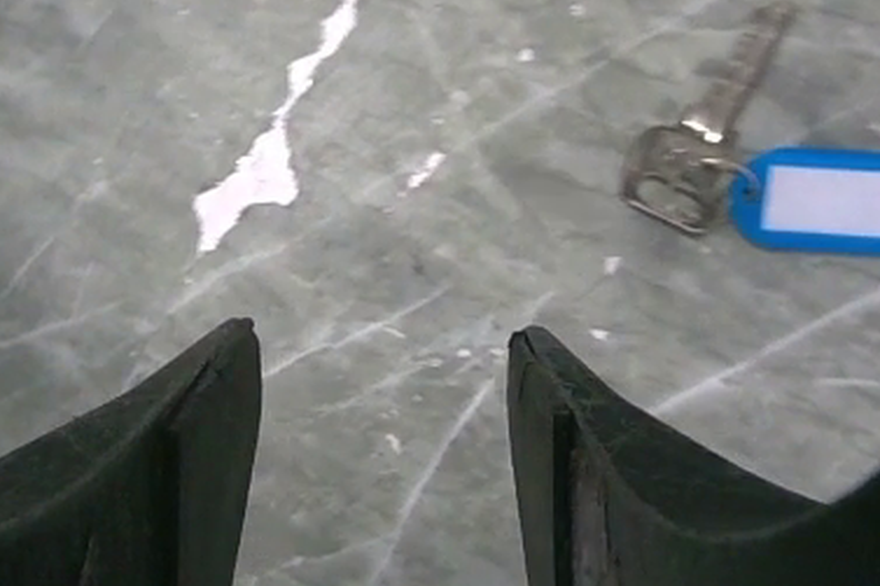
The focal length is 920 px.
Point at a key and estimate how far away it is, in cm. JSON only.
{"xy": [678, 166], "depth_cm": 20.3}
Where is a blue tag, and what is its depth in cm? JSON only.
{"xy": [813, 201], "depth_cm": 19.7}
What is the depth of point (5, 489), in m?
0.082
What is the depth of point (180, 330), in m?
0.244
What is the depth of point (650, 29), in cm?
19.7
